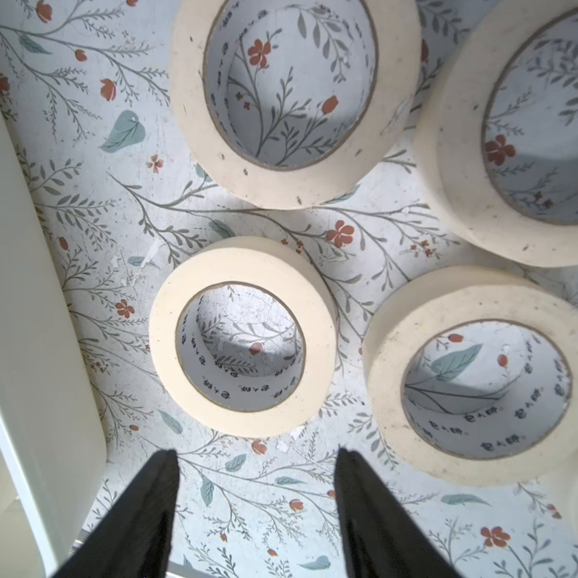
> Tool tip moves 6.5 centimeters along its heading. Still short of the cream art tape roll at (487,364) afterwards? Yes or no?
yes
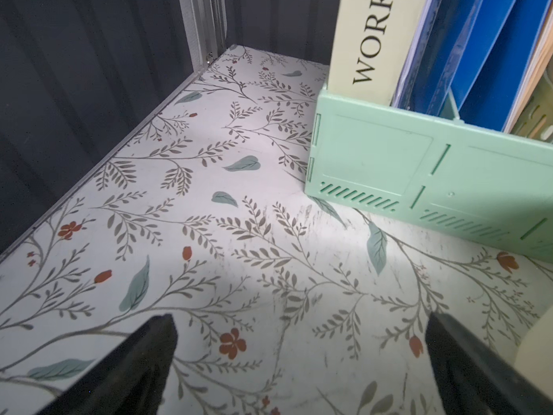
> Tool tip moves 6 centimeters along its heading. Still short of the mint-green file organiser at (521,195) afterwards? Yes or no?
yes
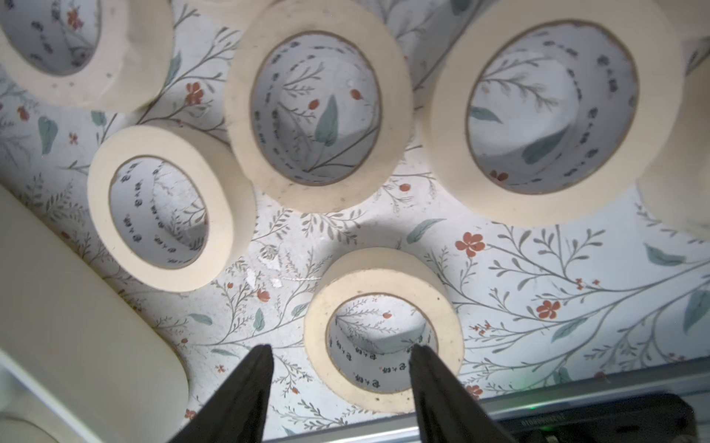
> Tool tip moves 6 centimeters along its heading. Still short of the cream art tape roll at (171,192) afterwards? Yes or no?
yes
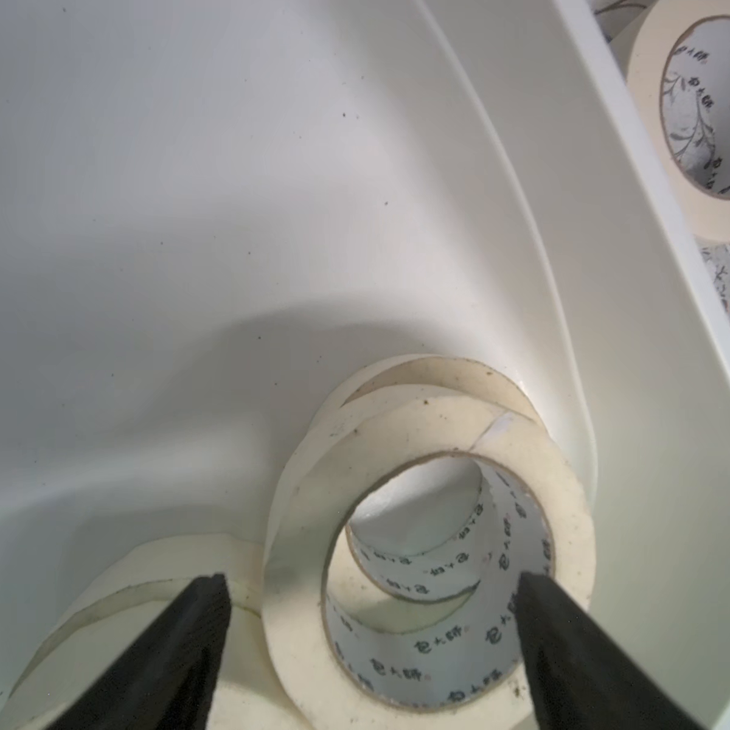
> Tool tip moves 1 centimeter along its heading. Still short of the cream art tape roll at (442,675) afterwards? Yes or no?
yes
